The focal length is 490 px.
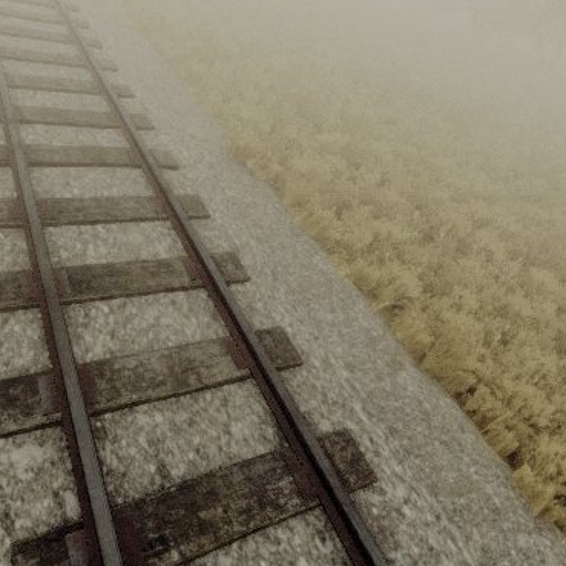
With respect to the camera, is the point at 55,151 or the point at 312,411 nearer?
the point at 312,411

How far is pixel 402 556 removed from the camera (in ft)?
11.9

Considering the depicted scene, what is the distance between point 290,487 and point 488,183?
935 centimetres

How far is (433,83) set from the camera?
720 inches

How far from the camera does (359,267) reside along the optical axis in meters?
6.86

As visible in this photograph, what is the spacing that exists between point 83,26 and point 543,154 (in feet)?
42.4

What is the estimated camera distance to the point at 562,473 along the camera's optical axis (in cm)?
503

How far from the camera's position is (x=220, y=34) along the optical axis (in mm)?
14277

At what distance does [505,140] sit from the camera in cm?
1428

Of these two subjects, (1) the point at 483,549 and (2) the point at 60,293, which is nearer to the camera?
(1) the point at 483,549

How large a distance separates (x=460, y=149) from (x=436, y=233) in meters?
4.53

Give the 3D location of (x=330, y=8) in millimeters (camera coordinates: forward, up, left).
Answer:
(25809, 15051, -2621)

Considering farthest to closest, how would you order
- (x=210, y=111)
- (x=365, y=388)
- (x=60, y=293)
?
(x=210, y=111) → (x=365, y=388) → (x=60, y=293)

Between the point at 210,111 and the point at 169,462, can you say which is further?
the point at 210,111

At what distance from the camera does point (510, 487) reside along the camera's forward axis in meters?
4.61

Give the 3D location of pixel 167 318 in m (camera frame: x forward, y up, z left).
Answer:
(4.74, -0.32, 1.09)

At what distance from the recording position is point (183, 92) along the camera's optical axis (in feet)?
32.1

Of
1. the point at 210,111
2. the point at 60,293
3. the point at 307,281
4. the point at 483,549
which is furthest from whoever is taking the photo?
the point at 210,111

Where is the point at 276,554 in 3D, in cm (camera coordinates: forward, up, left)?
(340, -179, 4)

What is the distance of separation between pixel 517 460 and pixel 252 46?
46.3 feet

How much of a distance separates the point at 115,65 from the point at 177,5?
7386mm

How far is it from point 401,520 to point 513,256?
6.90 meters

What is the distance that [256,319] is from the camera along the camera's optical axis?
506 centimetres
